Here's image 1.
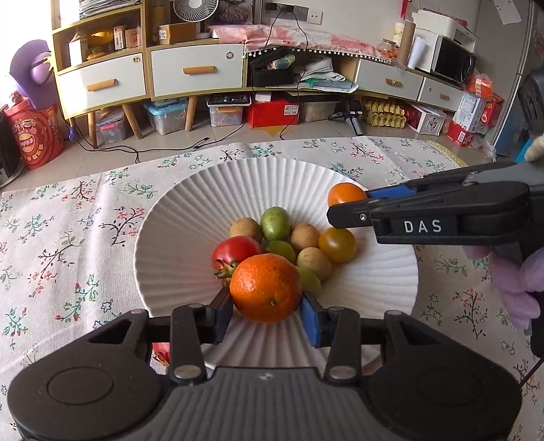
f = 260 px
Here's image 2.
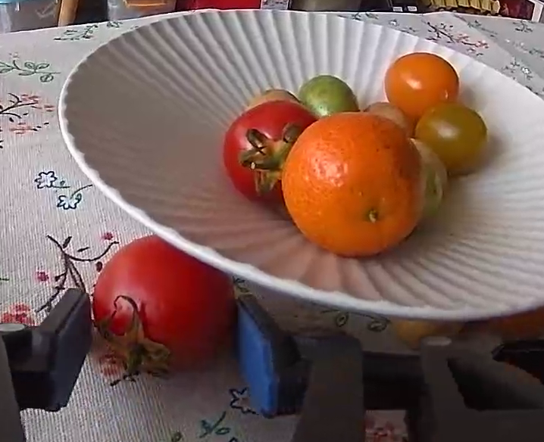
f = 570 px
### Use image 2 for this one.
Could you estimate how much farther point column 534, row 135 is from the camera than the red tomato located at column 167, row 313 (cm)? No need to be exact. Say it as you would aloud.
Ten centimetres.

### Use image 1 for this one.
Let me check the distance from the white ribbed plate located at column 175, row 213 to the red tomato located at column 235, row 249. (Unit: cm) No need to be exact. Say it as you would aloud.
Seven centimetres.

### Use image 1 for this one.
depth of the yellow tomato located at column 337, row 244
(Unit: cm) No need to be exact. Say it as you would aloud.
Nineteen centimetres.

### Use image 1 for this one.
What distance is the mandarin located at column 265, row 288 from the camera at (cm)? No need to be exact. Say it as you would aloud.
Thirteen centimetres.

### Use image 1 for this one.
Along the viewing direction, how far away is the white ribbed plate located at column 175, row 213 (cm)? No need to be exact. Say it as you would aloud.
Twenty centimetres.

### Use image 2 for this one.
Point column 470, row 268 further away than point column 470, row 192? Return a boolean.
False

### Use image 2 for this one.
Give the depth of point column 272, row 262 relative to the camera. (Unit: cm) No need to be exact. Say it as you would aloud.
Fourteen centimetres.

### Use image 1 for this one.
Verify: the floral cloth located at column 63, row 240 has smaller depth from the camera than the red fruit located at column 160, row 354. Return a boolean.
False

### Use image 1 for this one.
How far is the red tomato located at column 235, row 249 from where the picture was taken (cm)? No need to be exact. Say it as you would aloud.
Seventeen centimetres.

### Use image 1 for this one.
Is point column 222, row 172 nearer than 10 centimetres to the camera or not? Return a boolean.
False

